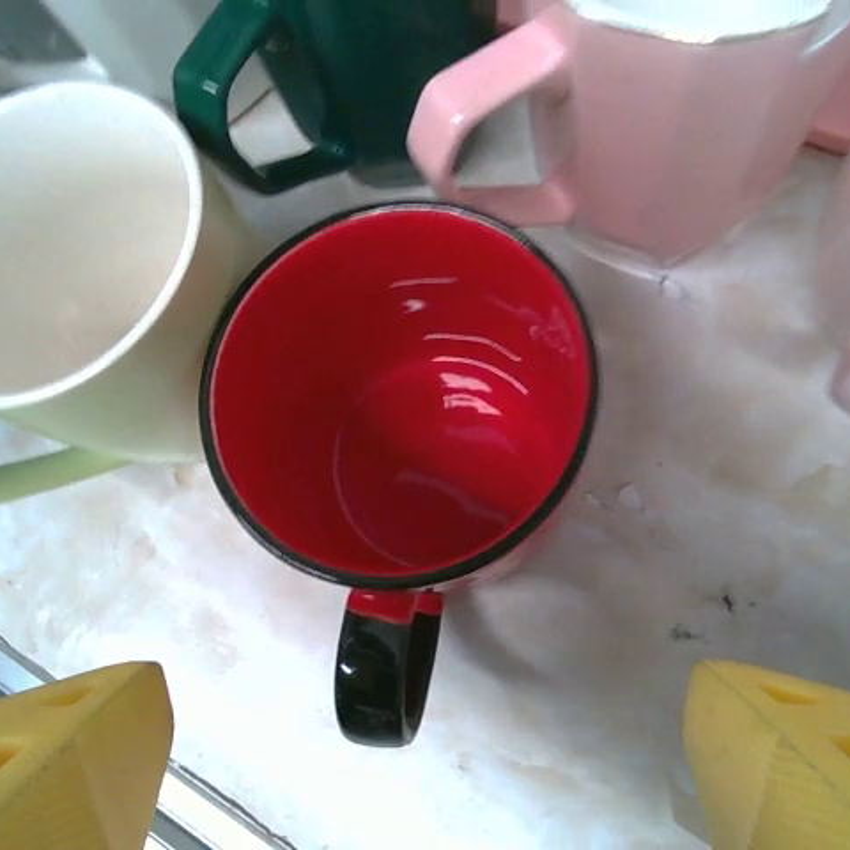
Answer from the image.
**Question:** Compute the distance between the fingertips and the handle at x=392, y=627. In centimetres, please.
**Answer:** I estimate 5.3 cm.

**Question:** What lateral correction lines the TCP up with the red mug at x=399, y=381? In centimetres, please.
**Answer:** I'd say 0.7 cm left.

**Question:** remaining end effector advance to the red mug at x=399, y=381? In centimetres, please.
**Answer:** 14.4 cm ahead.

